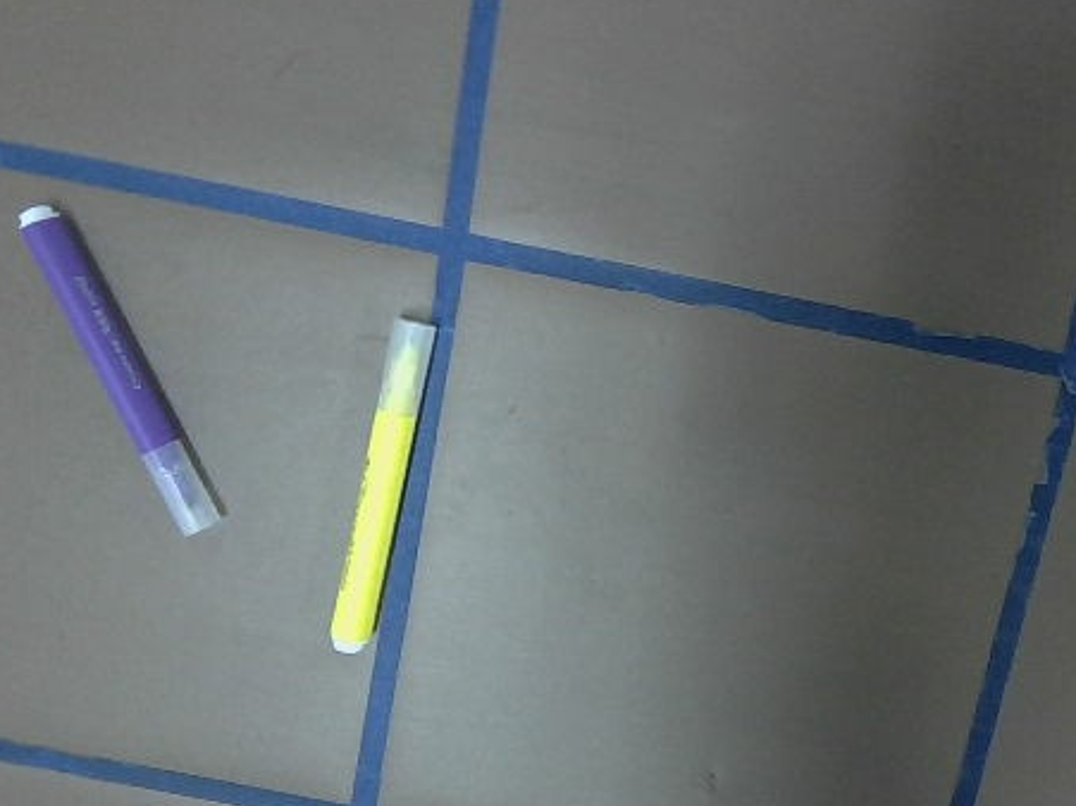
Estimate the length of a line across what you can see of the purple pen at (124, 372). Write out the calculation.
Real span ≈ 13.3 cm
Opposite edges: (36, 207), (207, 527)
Span in pixels = √((207 − 36)² + (527 − 207)²) = 363 px
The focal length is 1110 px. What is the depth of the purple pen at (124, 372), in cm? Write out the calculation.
Depth = focal length × real span ÷ span in pixels = 1110 × 13.3 ÷ 363 = 40.7 cm
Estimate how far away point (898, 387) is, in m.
0.423
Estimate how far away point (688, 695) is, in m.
0.447
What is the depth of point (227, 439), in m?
0.426
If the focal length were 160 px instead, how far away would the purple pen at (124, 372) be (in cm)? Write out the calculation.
Depth = focal length × real span ÷ span in pixels = 160 × 13.3 ÷ 363 = 5.9 cm
